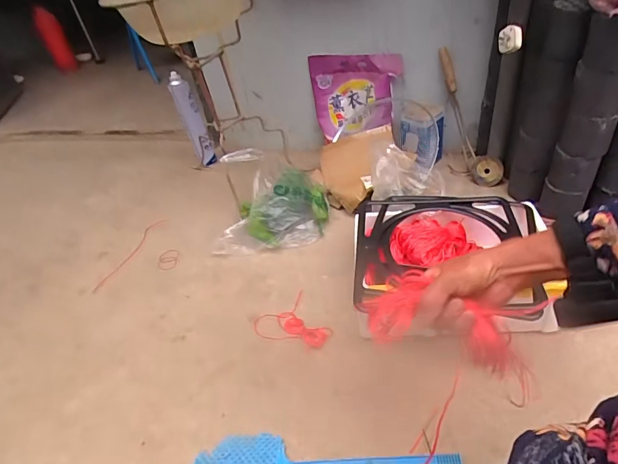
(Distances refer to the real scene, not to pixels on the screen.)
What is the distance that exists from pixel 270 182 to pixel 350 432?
27.12 inches

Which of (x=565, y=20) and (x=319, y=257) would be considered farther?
(x=319, y=257)

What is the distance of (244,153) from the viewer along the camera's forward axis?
1161mm

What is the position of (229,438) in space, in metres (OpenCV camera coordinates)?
(-0.137, 0.362, 0.718)

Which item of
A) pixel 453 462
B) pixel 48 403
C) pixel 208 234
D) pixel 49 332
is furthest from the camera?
pixel 208 234

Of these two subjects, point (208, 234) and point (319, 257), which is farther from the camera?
point (208, 234)

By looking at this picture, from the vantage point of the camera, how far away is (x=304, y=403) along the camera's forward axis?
0.766 metres

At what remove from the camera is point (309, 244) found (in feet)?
3.680

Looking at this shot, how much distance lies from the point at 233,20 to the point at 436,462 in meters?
1.190

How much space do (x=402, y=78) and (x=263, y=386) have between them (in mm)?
954

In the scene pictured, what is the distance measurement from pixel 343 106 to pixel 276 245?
0.551 m

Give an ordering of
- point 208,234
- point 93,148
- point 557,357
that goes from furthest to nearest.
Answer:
point 93,148 → point 208,234 → point 557,357

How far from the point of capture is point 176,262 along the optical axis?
113.2cm

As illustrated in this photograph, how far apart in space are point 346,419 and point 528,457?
493 mm

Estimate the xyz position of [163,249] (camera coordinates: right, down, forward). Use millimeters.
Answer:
(-408, 50, 1173)

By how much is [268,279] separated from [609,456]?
0.847 meters

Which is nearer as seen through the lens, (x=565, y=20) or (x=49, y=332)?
(x=565, y=20)

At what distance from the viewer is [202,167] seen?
5.073 feet

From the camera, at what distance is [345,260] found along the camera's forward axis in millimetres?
1108

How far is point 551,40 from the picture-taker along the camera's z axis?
0.812 metres

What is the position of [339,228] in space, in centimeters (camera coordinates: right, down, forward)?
(9.0, -1.0, 115.0)

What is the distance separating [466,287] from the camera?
41.5 cm

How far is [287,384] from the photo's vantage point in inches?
31.29
